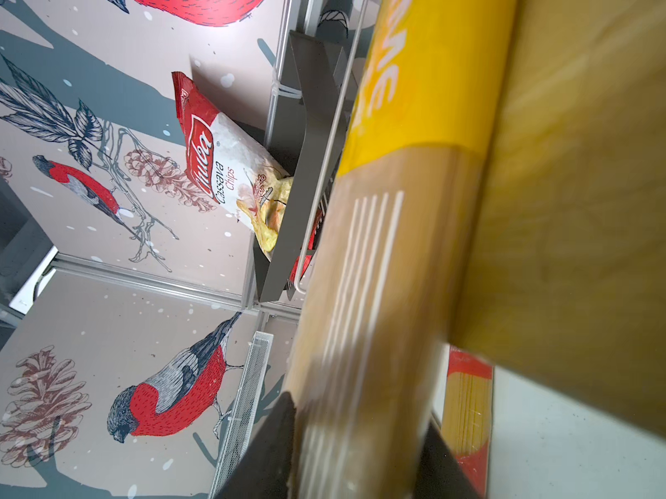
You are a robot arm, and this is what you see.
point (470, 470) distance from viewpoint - 39.4 centimetres
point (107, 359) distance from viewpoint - 78.7 centimetres
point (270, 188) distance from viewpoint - 36.0 centimetres
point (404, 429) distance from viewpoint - 6.2 centimetres
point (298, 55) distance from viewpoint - 25.7 centimetres
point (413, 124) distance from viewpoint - 6.5 centimetres
